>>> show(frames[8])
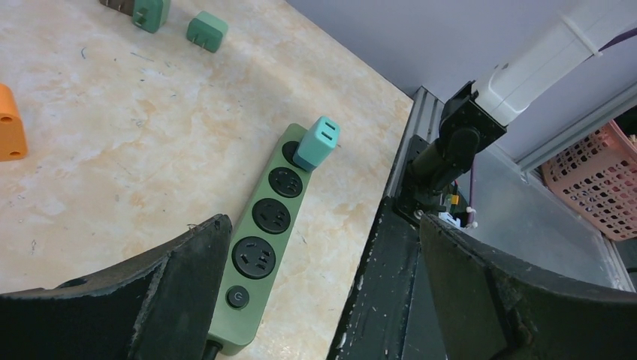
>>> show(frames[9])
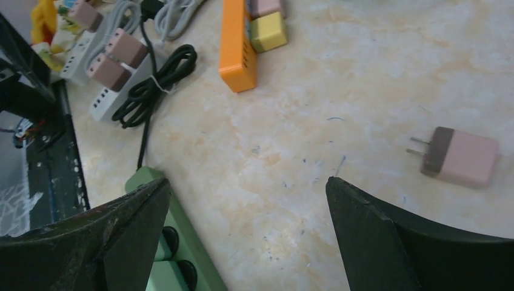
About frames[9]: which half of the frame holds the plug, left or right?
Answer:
right
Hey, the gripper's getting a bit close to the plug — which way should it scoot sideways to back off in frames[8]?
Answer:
right
